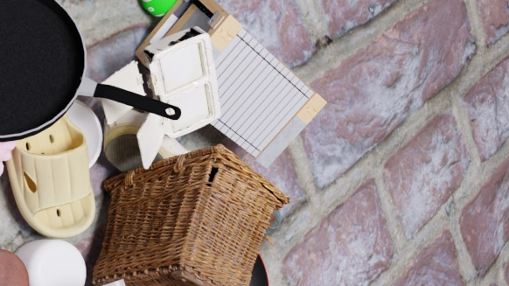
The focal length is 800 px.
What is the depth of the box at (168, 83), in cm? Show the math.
Edge pixels: (151, 41), (151, 164)
Actual size ≈ 17.1 cm
Apparent size = 164 − 41 = 123 px
Distance from the camera = focal length × actual size / apparent size = 800 × 17.1 / 123 = 111.2 cm
